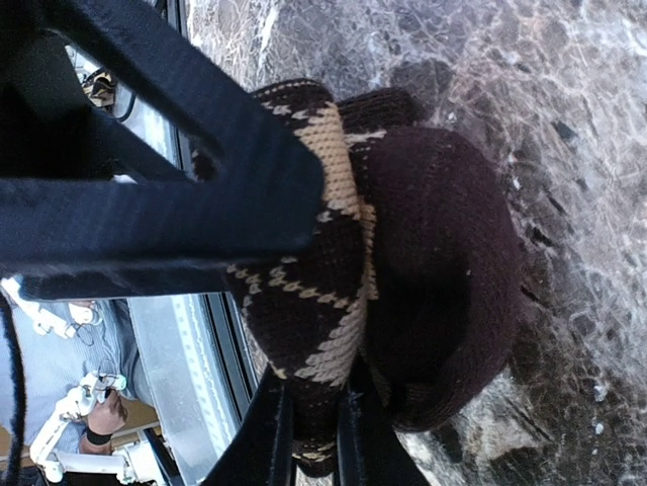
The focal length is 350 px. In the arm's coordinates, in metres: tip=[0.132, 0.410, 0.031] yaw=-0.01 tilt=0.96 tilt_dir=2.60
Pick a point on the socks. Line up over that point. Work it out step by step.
Socks: pixel (425, 263)
Spot straight below the gripper: (378, 341)
Gap right in the image ≈ 0.021 m
Gap up in the image ≈ 0.027 m
Image right, in the arm's axes = (cos(yaw), sin(yaw)) = (cos(-0.01), sin(-0.01)) = (1.000, -0.010)
Image up, in the arm's axes = (-sin(yaw), cos(yaw)) = (0.010, 1.000)
Move = gap right × image right + gap up × image up = 0.021 × (1.000, -0.010) + 0.027 × (0.010, 1.000) = (0.021, 0.027) m
New position = tip + move = (0.132, 0.410) + (0.021, 0.027) = (0.153, 0.437) m
Distance to move = √(0.021² + 0.027²) = 0.034 m
Lined up already (within 0.02 m)? 0.034 ≥ 0.02, so no
